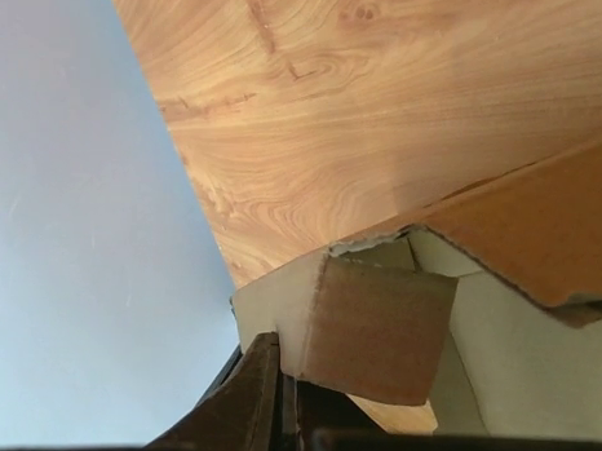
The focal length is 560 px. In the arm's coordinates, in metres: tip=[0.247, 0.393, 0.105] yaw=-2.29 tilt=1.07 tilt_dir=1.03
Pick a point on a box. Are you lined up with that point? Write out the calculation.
Box: pixel (441, 295)
Spot straight below the gripper: (512, 219)
Error right in the picture: about 0.028 m (as if seen from straight overhead; perspective puts the point's pixel left of the landing spot)
Error up in the picture: about 0.051 m (as if seen from straight overhead; perspective puts the point's pixel below the landing spot)
Picture right, in the arm's axes = (cos(yaw), sin(yaw)) = (cos(-2.29), sin(-2.29)) = (-0.659, -0.752)
Picture up, in the arm's axes = (-sin(yaw), cos(yaw)) = (0.752, -0.659)
Move = error right * picture right + error up * picture up = 0.028 * (-0.659, -0.752) + 0.051 * (0.752, -0.659) = (0.020, -0.055) m
New position = tip + move = (0.247, 0.393) + (0.020, -0.055) = (0.267, 0.338) m
Length of the move = sqrt(0.020^2 + (-0.055)^2) = 0.059 m
Lined up (within 0.02 m)? 0.059 >= 0.02, so no
